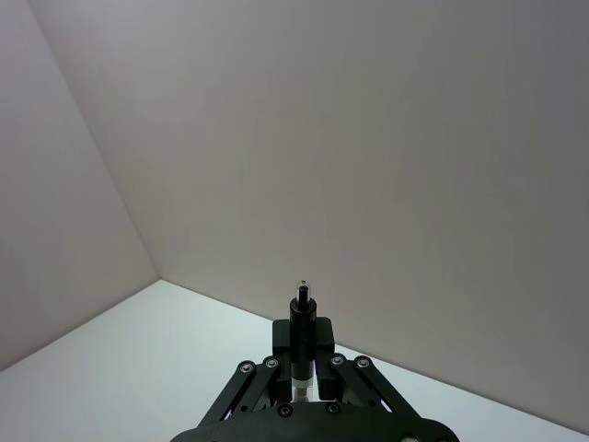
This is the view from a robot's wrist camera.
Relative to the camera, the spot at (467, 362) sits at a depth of 0.357 m.
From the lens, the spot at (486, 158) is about 0.260 m away.
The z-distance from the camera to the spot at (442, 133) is 0.272 m.
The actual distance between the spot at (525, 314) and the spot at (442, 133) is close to 0.165 m.
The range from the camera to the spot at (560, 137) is 0.225 m.
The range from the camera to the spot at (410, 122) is 0.283 m.
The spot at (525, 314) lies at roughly 0.295 m from the camera.
